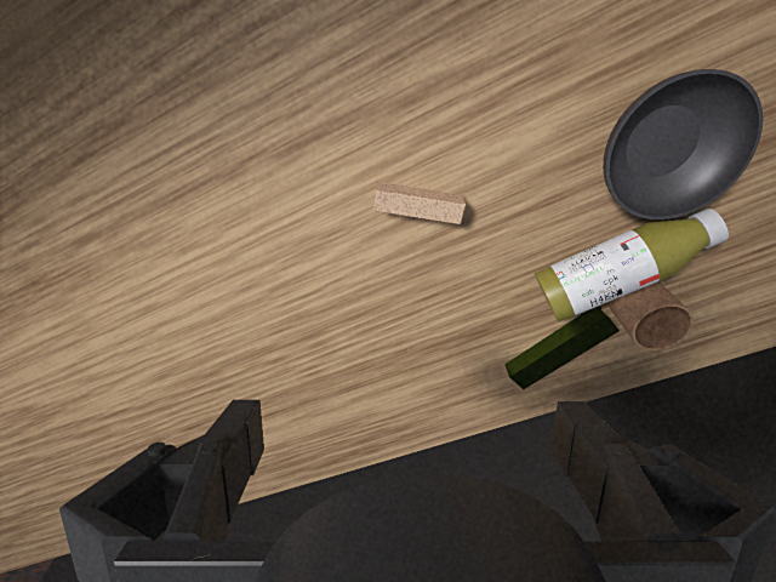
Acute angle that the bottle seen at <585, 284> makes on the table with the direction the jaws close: 31°
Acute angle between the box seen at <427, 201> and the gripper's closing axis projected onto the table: 8°
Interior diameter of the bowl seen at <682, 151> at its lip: 102 millimeters
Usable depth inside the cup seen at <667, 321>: 46 millimeters
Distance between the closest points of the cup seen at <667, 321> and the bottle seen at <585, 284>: 10 millimeters
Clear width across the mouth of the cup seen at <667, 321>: 45 millimeters
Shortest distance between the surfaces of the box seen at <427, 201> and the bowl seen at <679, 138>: 106 millimeters
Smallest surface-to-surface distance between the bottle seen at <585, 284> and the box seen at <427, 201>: 87 millimeters
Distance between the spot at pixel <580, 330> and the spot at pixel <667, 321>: 75 millimeters
